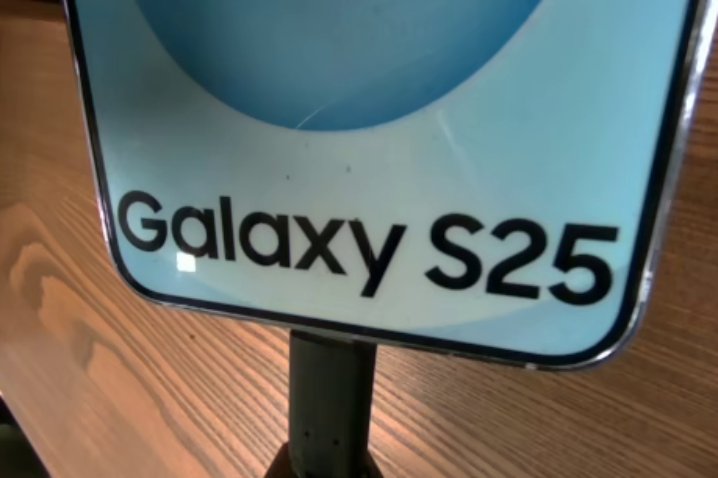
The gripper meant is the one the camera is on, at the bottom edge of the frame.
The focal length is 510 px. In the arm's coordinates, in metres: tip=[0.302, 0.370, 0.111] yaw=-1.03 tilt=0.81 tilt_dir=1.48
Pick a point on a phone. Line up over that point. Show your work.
Phone: at (385, 164)
Going straight down, the gripper lands at: (538, 379)
Gap right in the image: about 0.031 m (as if seen from straight overhead; perspective puts the point's pixel left of the landing spot)
Gap up in the image: about 0.047 m
Image right, in the arm's axes = (cos(yaw), sin(yaw)) = (cos(-1.03), sin(-1.03)) = (0.515, -0.857)
Image up, in the arm's axes = (-sin(yaw), cos(yaw)) = (0.857, 0.515)
Move = gap right * image right + gap up * image up = 0.031 * (0.515, -0.857) + 0.047 * (0.857, 0.515) = (0.056, -0.002) m
New position = tip + move = (0.302, 0.370) + (0.056, -0.002) = (0.358, 0.368) m
Length of the move = sqrt(0.056^2 + (-0.002)^2) = 0.056 m
Lined up to begin with (within 0.02 m)? 0.056 >= 0.02, so no
